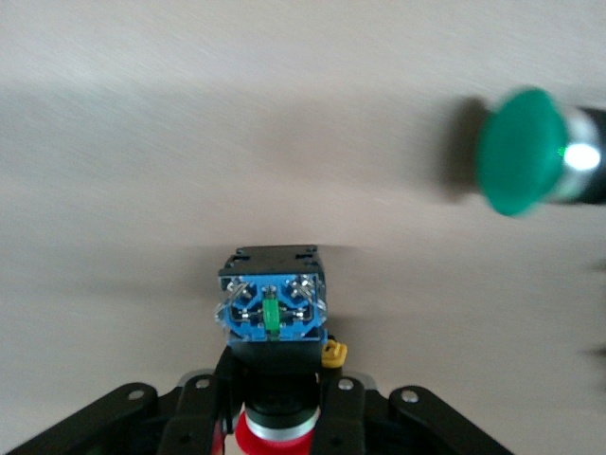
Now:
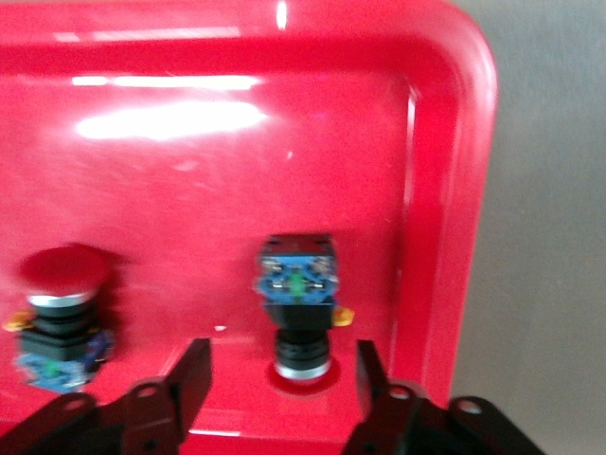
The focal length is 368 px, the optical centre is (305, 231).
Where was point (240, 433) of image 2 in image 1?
out of view
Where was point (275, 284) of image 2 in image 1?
moved
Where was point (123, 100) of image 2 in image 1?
out of view
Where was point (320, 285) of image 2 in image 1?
moved
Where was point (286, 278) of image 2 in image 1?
moved
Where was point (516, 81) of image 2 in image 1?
out of view
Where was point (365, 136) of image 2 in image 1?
out of view
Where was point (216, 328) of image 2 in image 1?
out of view
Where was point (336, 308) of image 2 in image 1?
moved
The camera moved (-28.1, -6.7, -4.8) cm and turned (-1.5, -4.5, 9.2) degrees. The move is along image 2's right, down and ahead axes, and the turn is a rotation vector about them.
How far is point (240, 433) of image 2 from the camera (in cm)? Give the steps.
Match in image 1: out of view, so can't triangulate
Depth ≈ 23.6 cm
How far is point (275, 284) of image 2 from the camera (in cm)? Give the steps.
Match in image 1: it moved, so can't triangulate
Depth ≈ 16.2 cm
